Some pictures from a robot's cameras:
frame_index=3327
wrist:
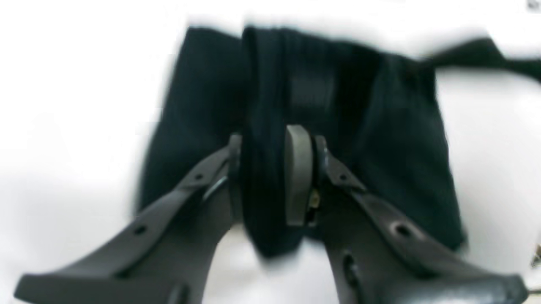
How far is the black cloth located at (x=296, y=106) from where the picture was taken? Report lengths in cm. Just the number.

17.2

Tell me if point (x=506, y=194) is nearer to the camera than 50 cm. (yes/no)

yes

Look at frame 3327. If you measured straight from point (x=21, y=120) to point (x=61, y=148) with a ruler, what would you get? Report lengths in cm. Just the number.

4.0

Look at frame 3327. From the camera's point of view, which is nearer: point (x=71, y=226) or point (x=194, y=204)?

point (x=194, y=204)

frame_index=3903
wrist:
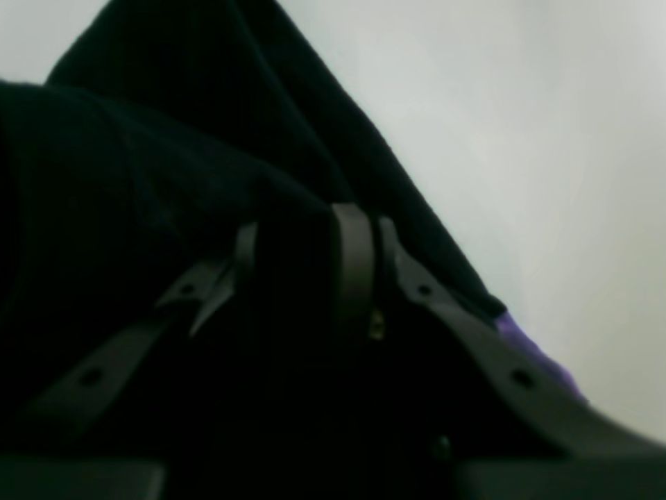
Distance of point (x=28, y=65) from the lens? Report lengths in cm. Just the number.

16.6

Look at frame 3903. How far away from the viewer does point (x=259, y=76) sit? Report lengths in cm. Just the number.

12.6

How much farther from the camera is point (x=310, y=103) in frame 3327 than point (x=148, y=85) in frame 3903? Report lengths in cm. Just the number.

4.8

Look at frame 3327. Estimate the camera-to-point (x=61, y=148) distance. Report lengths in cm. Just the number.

16.4

